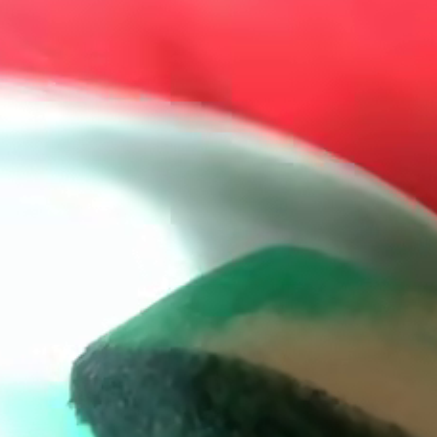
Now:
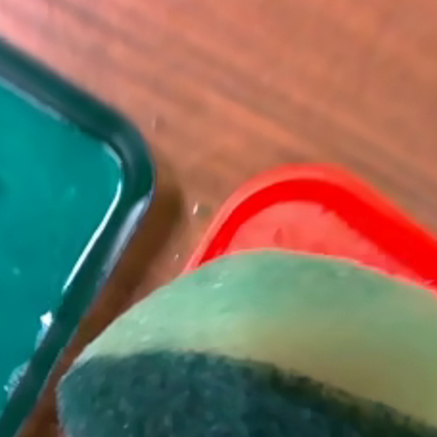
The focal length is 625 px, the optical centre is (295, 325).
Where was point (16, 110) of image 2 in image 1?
out of view
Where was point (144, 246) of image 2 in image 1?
out of view
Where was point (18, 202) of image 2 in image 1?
out of view
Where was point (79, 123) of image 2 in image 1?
out of view
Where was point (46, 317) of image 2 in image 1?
out of view
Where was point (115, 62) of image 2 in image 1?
out of view
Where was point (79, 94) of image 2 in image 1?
out of view
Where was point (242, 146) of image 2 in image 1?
out of view
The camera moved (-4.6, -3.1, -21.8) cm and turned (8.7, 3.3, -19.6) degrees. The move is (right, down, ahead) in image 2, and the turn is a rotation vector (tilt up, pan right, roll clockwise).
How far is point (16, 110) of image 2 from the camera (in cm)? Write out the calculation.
Match in image 1: out of view, so can't triangulate
Estimated depth ~ 24.2 cm
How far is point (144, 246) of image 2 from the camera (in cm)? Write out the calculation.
Match in image 1: out of view, so can't triangulate
Estimated depth ~ 27.0 cm
